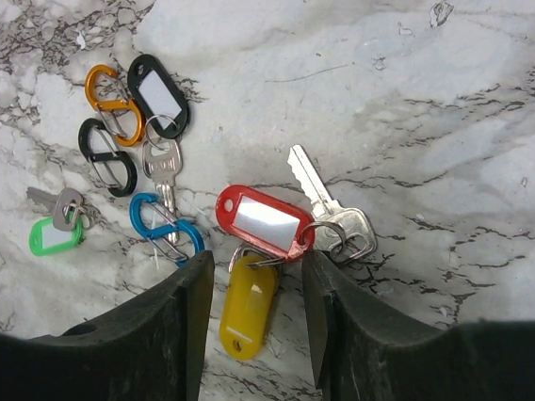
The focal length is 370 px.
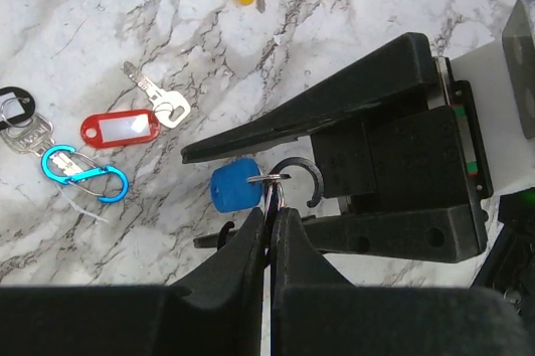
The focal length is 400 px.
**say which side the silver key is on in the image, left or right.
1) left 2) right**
1)

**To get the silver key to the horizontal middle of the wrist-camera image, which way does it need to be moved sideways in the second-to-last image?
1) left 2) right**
1)

